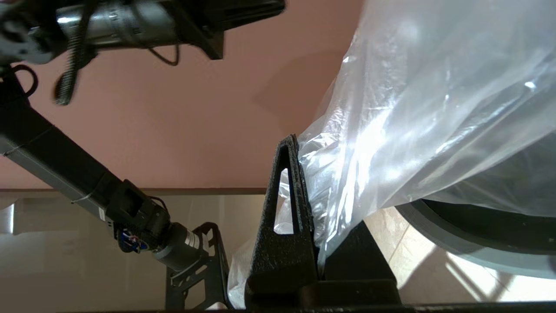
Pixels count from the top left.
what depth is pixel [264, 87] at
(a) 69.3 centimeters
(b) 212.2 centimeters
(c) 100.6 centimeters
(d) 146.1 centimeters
a

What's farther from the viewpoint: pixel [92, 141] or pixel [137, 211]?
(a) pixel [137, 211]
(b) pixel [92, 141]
b

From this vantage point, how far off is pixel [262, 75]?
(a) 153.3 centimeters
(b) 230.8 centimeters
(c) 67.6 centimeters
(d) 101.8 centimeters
c

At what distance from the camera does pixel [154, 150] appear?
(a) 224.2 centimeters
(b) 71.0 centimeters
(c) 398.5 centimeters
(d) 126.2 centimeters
b

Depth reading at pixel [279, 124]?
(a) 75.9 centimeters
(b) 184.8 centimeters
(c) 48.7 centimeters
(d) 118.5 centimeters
a

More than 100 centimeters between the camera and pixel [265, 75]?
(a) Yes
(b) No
b

